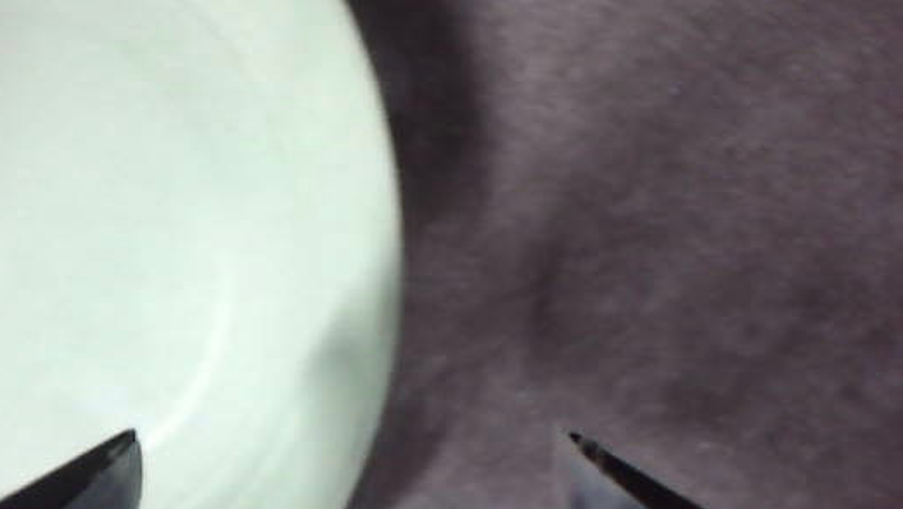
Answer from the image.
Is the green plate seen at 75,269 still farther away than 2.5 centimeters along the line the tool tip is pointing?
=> yep
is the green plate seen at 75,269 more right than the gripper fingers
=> nope
